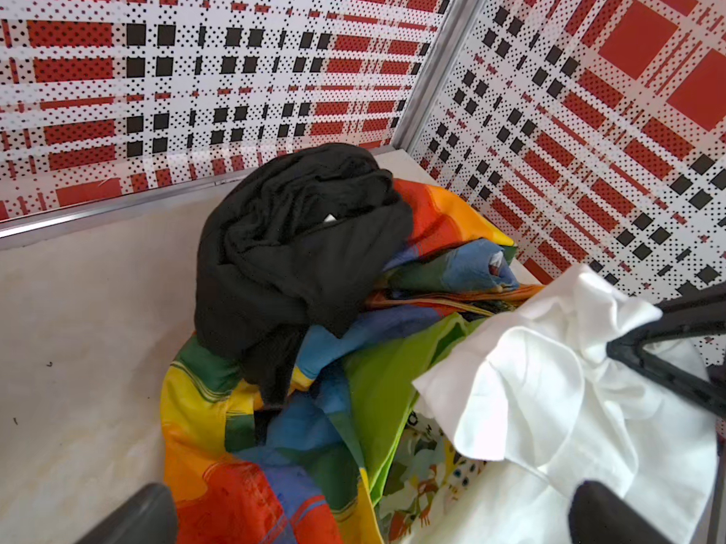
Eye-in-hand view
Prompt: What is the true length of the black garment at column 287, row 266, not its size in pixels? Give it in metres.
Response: Roughly 0.219 meters.

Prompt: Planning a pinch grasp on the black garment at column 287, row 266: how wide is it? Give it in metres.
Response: Roughly 0.143 meters.

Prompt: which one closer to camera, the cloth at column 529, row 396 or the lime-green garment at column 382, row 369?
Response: The cloth.

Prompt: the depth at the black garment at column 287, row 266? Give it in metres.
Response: Roughly 0.315 meters.

